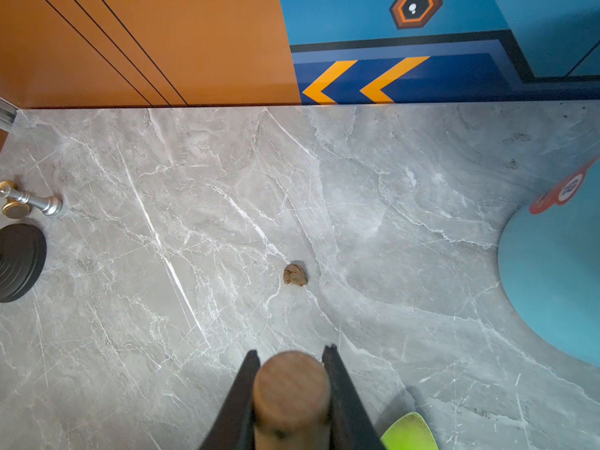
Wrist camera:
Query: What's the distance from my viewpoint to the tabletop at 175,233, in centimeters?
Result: 35.5
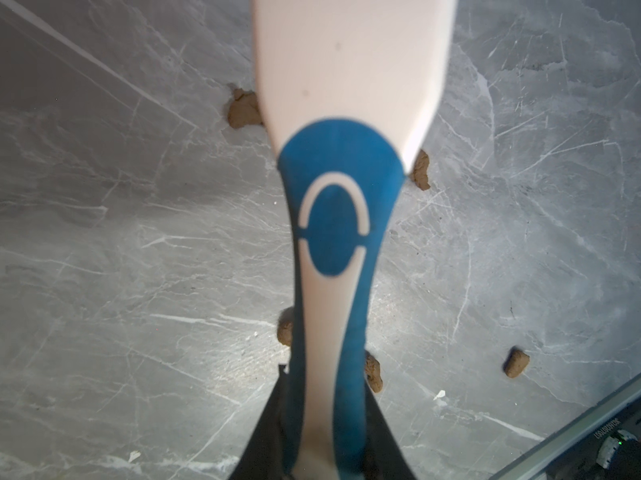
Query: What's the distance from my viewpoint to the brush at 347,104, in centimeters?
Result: 4.5
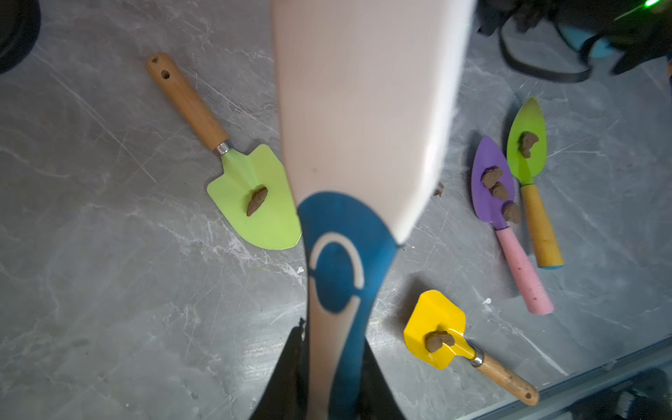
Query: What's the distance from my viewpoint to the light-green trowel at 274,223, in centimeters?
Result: 23.8
